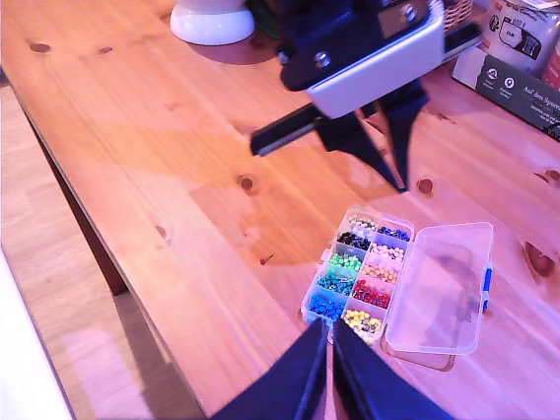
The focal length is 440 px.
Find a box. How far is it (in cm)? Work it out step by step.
Position in the image: (439, 294)
Opposite edges: (316, 274), (488, 296)
Apparent span = sqrt((488 - 316)**2 + (296 - 274)**2) = 173 px
Real span ~ 13.3 cm
Distance from the camera = focal length * real span / apparent span = 440 * 13.3 / 173 = 33.8 cm
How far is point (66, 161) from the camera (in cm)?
45.4
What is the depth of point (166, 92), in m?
0.548
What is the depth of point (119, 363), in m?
1.141
